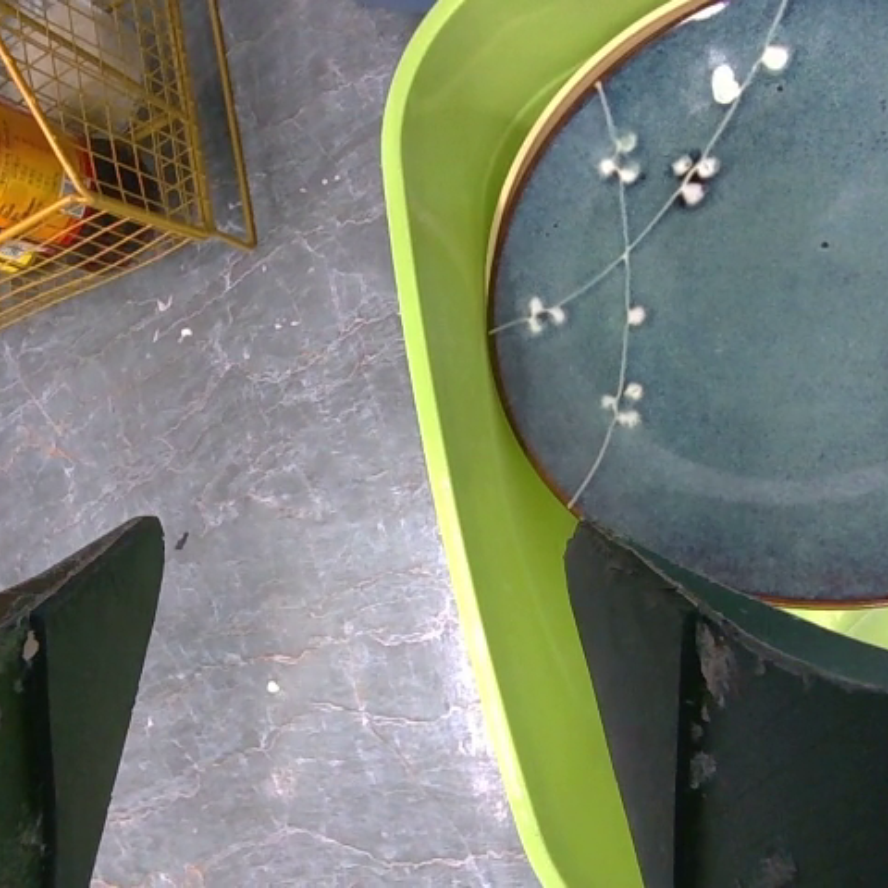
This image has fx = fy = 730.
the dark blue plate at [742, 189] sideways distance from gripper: right by 13.8 cm
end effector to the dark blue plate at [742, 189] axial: 15.4 cm
